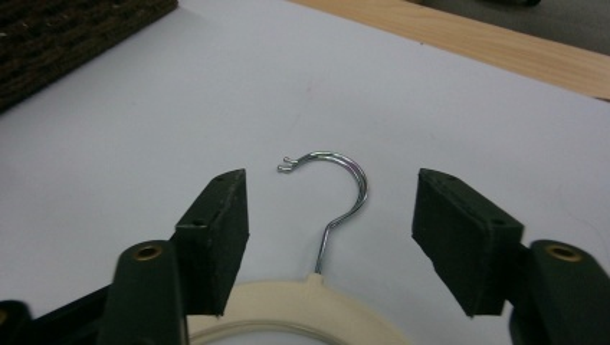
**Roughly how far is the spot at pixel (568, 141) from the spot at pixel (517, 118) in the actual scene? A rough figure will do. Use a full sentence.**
Taking depth into account, the spot at pixel (568, 141) and the spot at pixel (517, 118) are 32 mm apart.

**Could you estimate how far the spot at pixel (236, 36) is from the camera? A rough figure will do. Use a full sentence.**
From the viewpoint of this photo, the spot at pixel (236, 36) is 275 mm away.

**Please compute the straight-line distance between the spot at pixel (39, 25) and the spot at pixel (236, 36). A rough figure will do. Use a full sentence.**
A string stretched from the spot at pixel (39, 25) to the spot at pixel (236, 36) would measure 140 mm.

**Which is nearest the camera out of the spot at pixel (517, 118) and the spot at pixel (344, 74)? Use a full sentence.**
The nearer to the camera, of the spot at pixel (517, 118) and the spot at pixel (344, 74), is the spot at pixel (517, 118).

